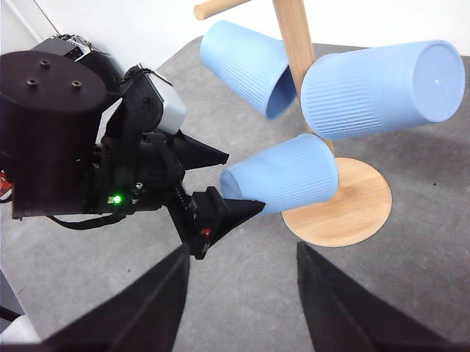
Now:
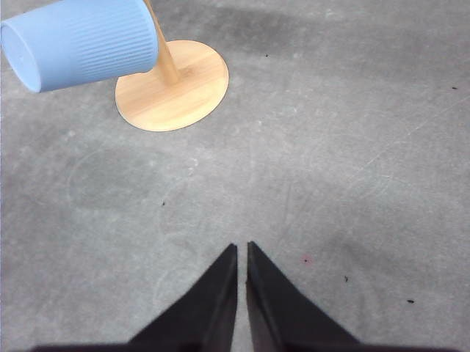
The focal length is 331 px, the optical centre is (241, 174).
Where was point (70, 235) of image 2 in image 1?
[234, 331]
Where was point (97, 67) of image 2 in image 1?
[289, 206]
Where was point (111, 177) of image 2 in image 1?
[273, 283]
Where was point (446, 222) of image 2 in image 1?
out of view
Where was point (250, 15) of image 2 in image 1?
[417, 137]
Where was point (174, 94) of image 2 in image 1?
[336, 212]
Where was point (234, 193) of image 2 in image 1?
hidden
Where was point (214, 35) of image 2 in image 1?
[378, 155]
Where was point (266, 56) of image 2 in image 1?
[434, 184]
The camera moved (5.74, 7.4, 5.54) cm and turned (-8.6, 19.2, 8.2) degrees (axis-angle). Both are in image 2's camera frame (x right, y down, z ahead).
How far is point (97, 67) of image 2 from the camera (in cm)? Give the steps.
In image 1: (289, 206)
Lens distortion: small
Corrected for the turn = (289, 206) rotated by (8.6, -19.2, -8.2) degrees = (178, 157)
Disparity in y = 157 - 67 = 90 px
Pixels from centre = 157 - 174 = -17 px
Depth = (focal length * move down - pixels from centre * move ahead) / disparity = (331 * 7.4 - (-17) * 5.54) / 90 = (2449.4 - (-94.18)) / 90 = 2543.58 / 90 = 28.3 cm
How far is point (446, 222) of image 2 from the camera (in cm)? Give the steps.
In image 1: out of view, so can't triangulate
Depth: about 30.1 cm
